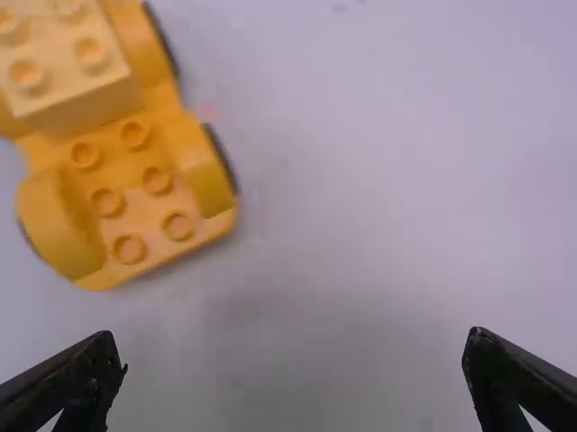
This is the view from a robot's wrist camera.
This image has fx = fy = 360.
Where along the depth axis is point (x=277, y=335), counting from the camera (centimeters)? Approx. 12.6 cm
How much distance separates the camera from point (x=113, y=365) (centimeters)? Approx. 9.3 cm
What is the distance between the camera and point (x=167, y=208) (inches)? Approx. 4.1 in
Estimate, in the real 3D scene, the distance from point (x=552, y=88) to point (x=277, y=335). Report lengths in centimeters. Approx. 16.1 cm
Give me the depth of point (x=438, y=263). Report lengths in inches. Approx. 5.4 in
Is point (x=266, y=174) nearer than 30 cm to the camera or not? Yes
